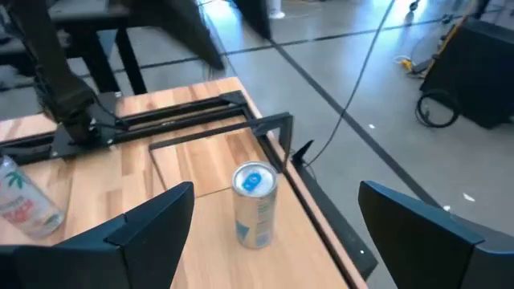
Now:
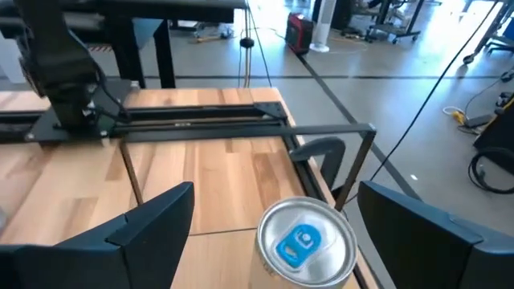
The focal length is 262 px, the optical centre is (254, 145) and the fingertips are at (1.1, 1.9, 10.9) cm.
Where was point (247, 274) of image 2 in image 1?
[233, 211]
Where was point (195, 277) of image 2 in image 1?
[204, 219]
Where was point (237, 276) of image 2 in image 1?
[228, 214]
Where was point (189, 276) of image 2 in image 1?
[200, 220]
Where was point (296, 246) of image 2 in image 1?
[250, 182]
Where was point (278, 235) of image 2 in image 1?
[242, 181]
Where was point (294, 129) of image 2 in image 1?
[254, 113]
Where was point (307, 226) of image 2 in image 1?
[255, 174]
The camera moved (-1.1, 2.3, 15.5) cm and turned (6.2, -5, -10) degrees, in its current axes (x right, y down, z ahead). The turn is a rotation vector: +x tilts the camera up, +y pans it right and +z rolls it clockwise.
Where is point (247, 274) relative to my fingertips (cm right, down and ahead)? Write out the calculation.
Match in image 1: (233, 211)
Lens distortion: small
Corrected for the turn = (233, 211) rotated by (-6.2, 5, 10) degrees = (242, 239)
Parallax in y = 239 - 274 = -35 px
Pixels from centre = 239 - 145 = 94 px
Depth = (focal length * move down - pixels from centre * move ahead) / parallax = (262 * 2.3 - 94 * 15.5) / (-35) = (602.6 - 1457) / (-35) = -854.4 / (-35) = 24.4 cm
Right of the camera = (x - centre x) * depth / focal length = (247 - 254) * 24.4 / 262 = -0.7 cm
Down from the camera = (y - centre y) * depth / focal length = (274 - 145) * 24.4 / 262 = 12.0 cm
Offset = (right, down, depth) - fingertips = (-0.7, 12.0, 24.4) - (1.1, 1.9, 10.9) = (-1.8, 10.1, 13.5) cm
Is that point where the fingertips would close? no
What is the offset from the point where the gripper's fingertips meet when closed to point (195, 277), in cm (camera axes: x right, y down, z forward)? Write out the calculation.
Match in image 1: (204, 219)
Lens distortion: small
Corrected for the turn = (204, 219) rotated by (-6.2, 5, 10) degrees = (211, 241)
Parallax in y = 241 - 277 = -36 px
Pixels from centre = 241 - 145 = 96 px
Depth = (focal length * move down - pixels from centre * move ahead) / parallax = (262 * 2.3 - 96 * 15.5) / (-36) = (602.6 - 1488) / (-36) = -885.4 / (-36) = 24.6 cm
Right of the camera = (x - centre x) * depth / focal length = (195 - 254) * 24.6 / 262 = -5.5 cm
Down from the camera = (y - centre y) * depth / focal length = (277 - 145) * 24.6 / 262 = 12.4 cm
Offset = (right, down, depth) - fingertips = (-5.5, 12.4, 24.6) - (1.1, 1.9, 10.9) = (-6.6, 10.5, 13.7) cm
Is that point where the fingertips would close? no
